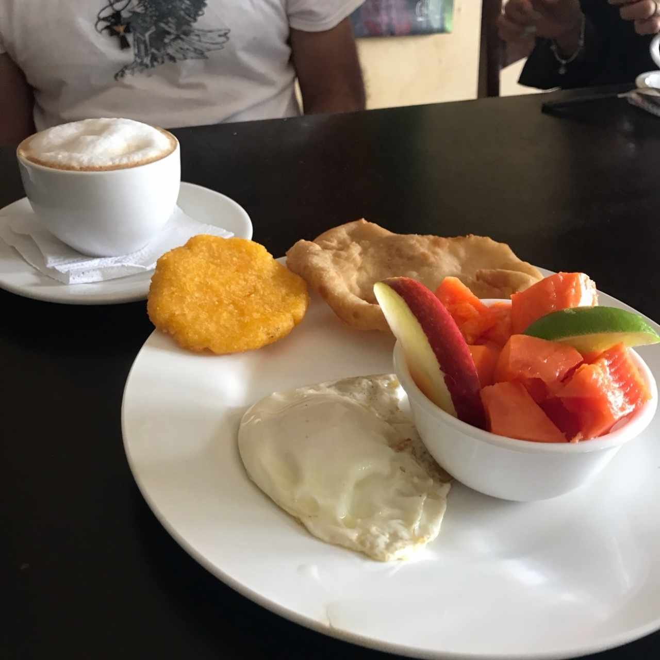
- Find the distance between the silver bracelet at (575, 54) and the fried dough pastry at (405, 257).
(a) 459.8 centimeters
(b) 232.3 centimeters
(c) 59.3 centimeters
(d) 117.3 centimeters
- (c) 59.3 centimeters
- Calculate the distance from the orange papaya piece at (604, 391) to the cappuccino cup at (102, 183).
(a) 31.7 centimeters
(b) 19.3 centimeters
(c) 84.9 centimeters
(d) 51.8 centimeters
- (a) 31.7 centimeters
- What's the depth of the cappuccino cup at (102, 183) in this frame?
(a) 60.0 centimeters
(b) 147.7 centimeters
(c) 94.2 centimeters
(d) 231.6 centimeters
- (a) 60.0 centimeters
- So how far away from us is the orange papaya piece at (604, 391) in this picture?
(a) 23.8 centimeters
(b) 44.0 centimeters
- (b) 44.0 centimeters
